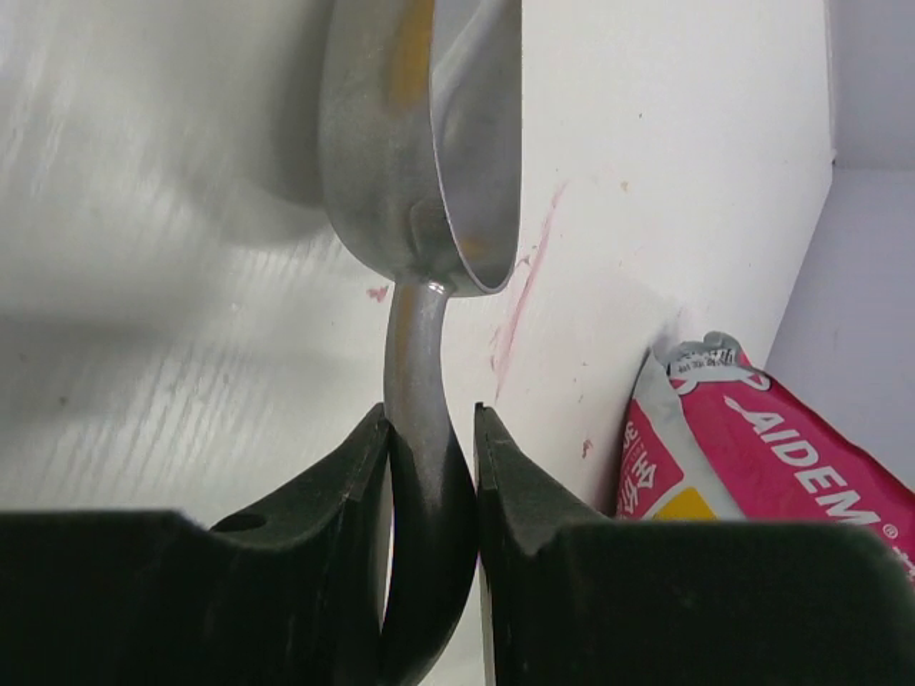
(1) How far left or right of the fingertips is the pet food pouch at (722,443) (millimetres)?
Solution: Best guess: 176 millimetres right.
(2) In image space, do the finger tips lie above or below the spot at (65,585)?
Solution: In the picture, the finger tips are above the spot at (65,585).
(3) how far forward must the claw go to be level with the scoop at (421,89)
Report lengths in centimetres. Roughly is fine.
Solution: Roughly 3 centimetres ahead of the tips.
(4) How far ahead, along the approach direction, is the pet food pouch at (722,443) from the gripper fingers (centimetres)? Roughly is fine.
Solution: 10 centimetres or so.
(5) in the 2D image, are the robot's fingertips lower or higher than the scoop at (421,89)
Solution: In the 2D image, the robot's fingertips appear lower than the scoop at (421,89).
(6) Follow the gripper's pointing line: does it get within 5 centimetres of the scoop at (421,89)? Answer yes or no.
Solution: no
